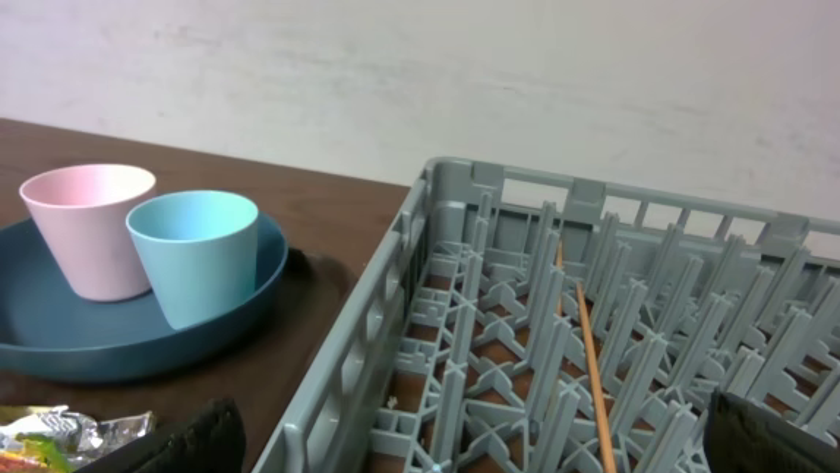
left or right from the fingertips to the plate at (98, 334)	left
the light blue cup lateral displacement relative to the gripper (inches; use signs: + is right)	-6
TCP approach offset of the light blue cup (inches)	8
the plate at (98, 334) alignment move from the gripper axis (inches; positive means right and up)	(-10, -4)
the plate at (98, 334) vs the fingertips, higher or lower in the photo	higher
